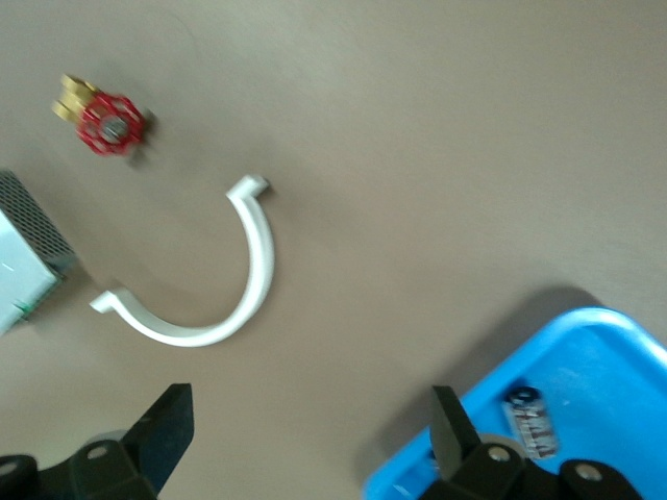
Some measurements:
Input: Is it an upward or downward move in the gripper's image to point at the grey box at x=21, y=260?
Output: up
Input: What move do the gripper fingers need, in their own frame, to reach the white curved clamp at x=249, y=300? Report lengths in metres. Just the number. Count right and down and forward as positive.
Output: (-0.062, -0.009, 0.171)
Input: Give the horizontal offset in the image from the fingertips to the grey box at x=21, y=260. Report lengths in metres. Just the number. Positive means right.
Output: -0.270
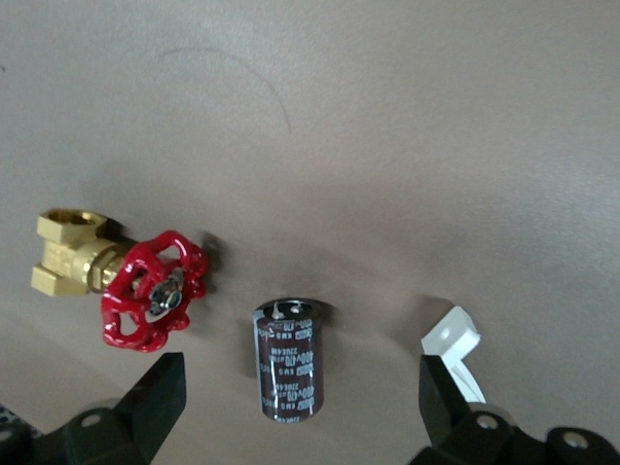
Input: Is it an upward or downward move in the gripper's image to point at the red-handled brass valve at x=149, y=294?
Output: up
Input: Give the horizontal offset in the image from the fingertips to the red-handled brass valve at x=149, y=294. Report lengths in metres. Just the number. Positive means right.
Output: -0.057
